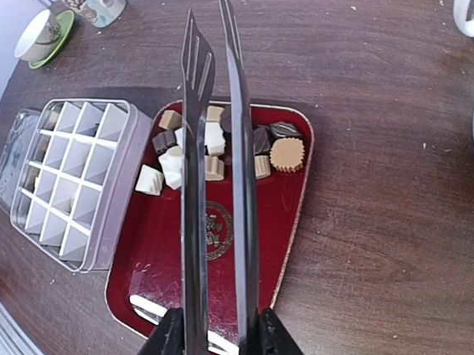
For the gripper to distance itself from the chocolate seen at [165, 140], does it need to move left or right?

Right.

Tell me which is farther from the gripper's fingertips, the white divided box seen at [66, 167] or the tray seen at [145, 278].

The white divided box.

The tray seen at [145, 278] remains still. In the picture, must the chocolate seen at [165, 140] travel down or up to get to it?

Down.

